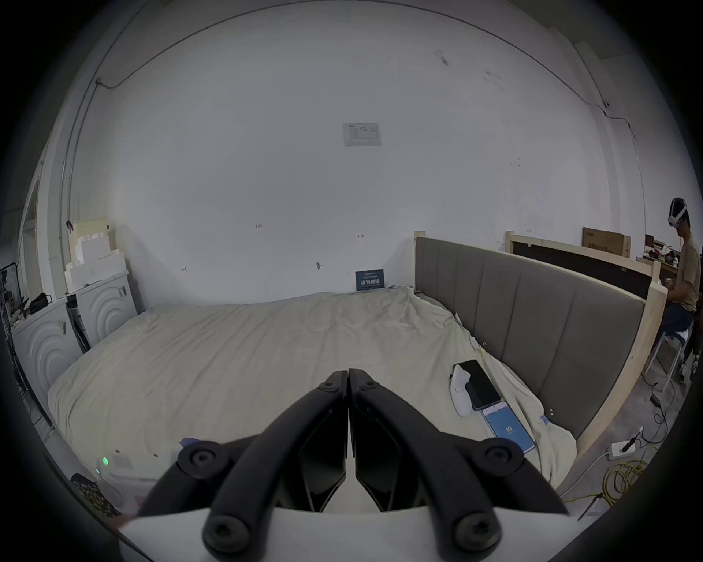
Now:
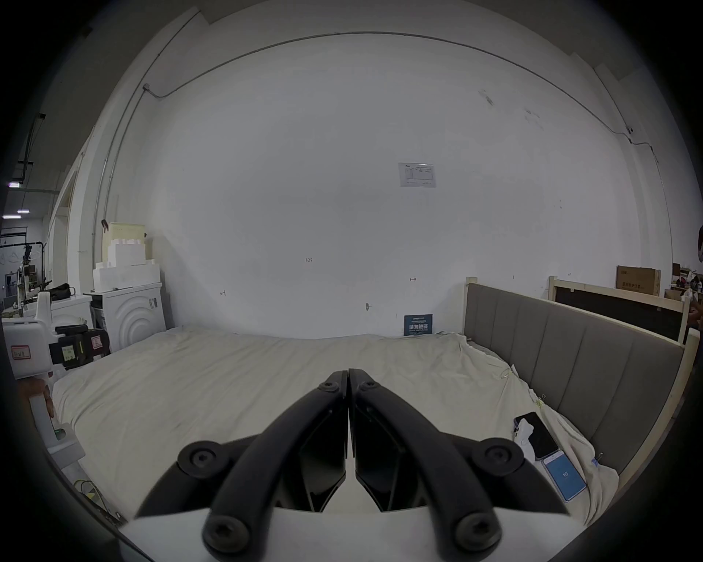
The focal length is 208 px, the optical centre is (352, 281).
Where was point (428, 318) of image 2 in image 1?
[379, 273]
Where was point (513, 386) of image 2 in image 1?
[455, 334]
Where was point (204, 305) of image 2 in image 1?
[169, 284]
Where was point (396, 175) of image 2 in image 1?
[340, 136]
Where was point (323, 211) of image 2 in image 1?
[269, 177]
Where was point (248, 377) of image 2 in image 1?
[208, 341]
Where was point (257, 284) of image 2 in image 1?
[214, 256]
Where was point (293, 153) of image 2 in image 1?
[239, 124]
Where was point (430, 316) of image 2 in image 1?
[380, 271]
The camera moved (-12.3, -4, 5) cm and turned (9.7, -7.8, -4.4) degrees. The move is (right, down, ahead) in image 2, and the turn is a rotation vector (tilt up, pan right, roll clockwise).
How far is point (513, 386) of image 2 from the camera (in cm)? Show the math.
Match in image 1: (455, 334)
Lens distortion: too large to triangulate
Depth ≈ 49.2 cm
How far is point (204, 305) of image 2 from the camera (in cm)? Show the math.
Match in image 1: (169, 284)
Lens distortion: too large to triangulate
Depth ≈ 128.9 cm
